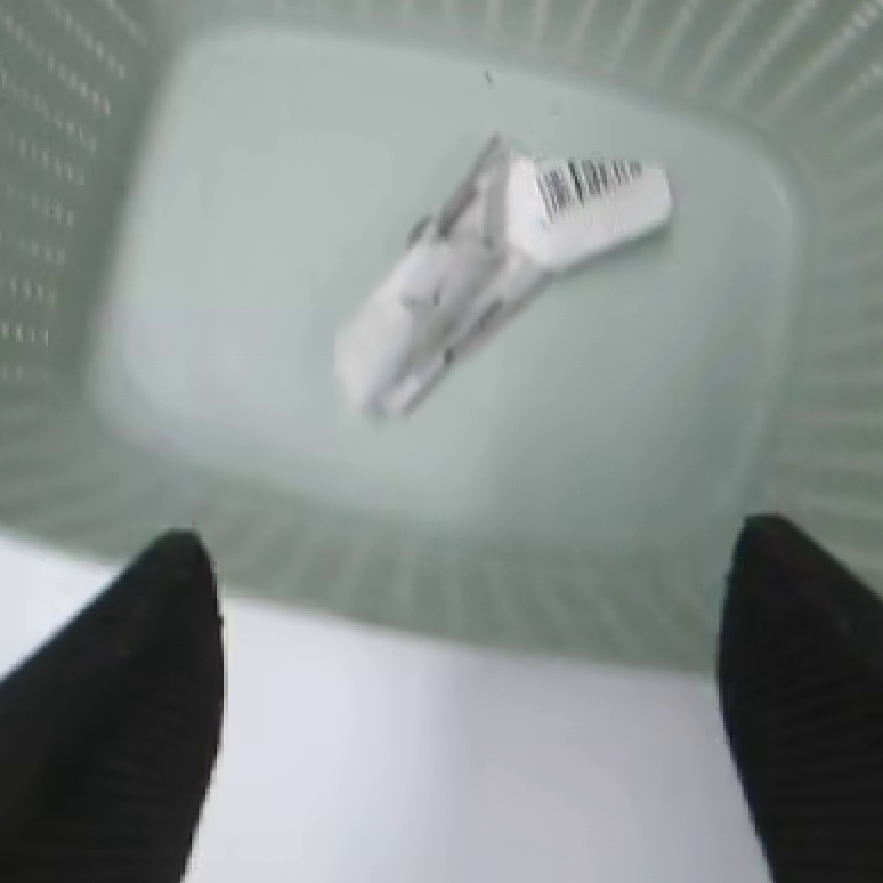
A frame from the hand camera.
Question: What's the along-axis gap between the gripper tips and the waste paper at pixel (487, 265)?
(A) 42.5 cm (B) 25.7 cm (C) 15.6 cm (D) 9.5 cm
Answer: (C) 15.6 cm

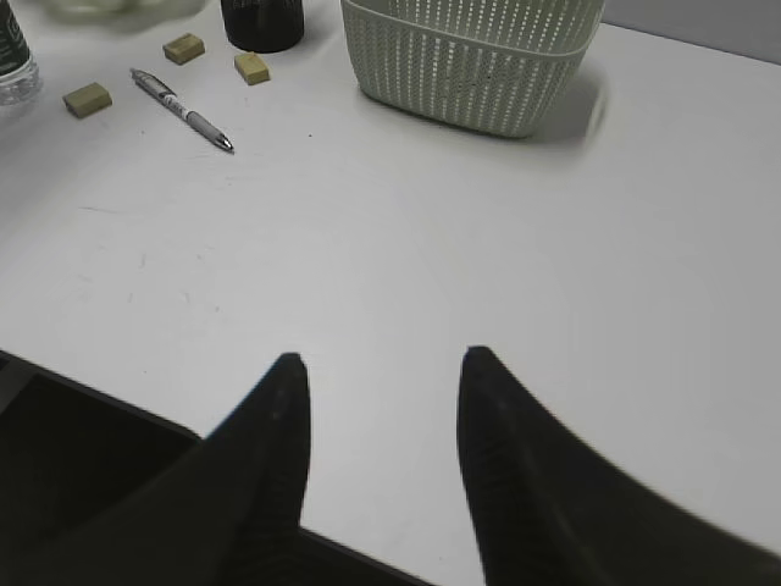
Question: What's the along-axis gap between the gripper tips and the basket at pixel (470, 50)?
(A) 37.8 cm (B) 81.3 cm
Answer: (A) 37.8 cm

